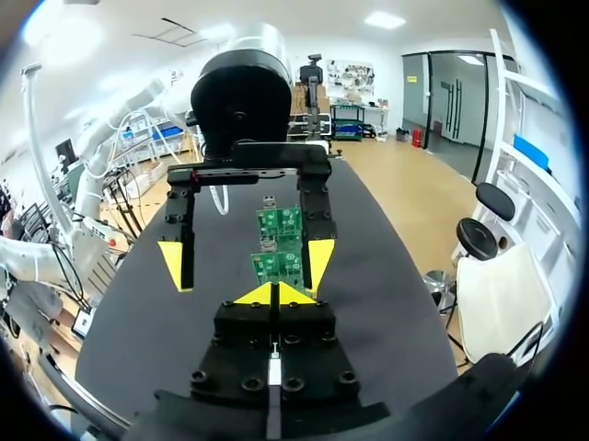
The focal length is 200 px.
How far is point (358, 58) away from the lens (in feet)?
9.538

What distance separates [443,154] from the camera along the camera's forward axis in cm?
280.3

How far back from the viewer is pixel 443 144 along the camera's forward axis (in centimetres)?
275.4

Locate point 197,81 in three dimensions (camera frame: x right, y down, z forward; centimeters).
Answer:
(-5.2, -8.1, 8.9)

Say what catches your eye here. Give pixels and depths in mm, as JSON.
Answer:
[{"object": "cards", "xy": [278, 265], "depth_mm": 194}]

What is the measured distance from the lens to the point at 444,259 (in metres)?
1.101

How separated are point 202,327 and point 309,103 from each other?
2.522 meters

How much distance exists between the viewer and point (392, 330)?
218 mm

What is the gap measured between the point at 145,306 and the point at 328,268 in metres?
0.359

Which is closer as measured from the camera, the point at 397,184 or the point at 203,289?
the point at 203,289

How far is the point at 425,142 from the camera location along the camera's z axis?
3168mm

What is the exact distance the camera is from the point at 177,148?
373.5cm

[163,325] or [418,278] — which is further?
[418,278]

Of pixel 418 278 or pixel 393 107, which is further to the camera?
pixel 393 107

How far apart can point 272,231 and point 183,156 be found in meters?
4.038

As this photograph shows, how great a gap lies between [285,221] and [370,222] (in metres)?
0.268

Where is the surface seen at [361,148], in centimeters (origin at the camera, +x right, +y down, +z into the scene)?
(139.6, -117.6, 311.2)

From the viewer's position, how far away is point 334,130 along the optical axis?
342.4 centimetres
